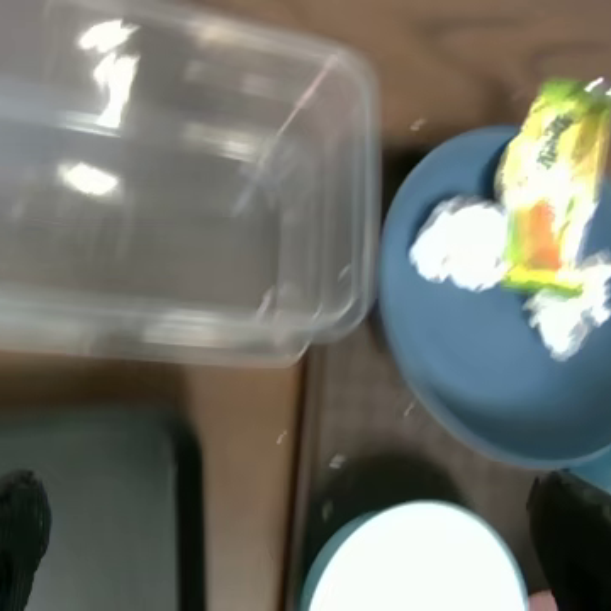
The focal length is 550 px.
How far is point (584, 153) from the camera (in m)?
0.33
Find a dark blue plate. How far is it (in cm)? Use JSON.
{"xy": [538, 409], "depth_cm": 34.7}
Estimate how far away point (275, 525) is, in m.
0.30
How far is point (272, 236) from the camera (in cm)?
33.1
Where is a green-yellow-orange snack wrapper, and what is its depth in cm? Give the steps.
Pixel: (557, 153)
Edge pixels: (527, 288), (571, 81)
Span in the image = sqrt((571 - 527)**2 + (288 - 81)**2) = 212 px
Real span ~ 12.4 cm
Depth = focal length * real span / span in the image = 550 * 12.4 / 212 = 32.2 cm
